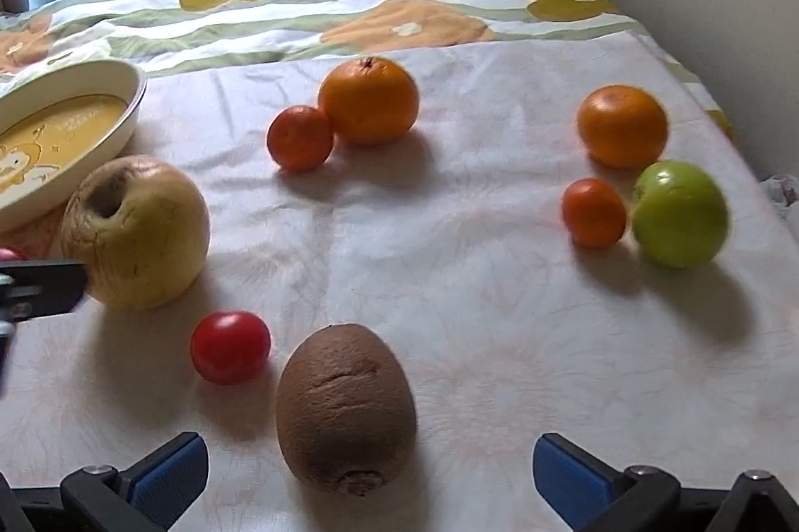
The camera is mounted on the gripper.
**Which is further into the scene, the white cloth at [467, 275] or the red cherry tomato at [230, 347]?**
the white cloth

**Which is further into the scene, the brown kiwi at [346, 403] or the green apple at [679, 222]?**
the green apple

**I'm about to grab the red cherry tomato at [230, 347]. How wide is it?**
Looks like 3.3 centimeters.

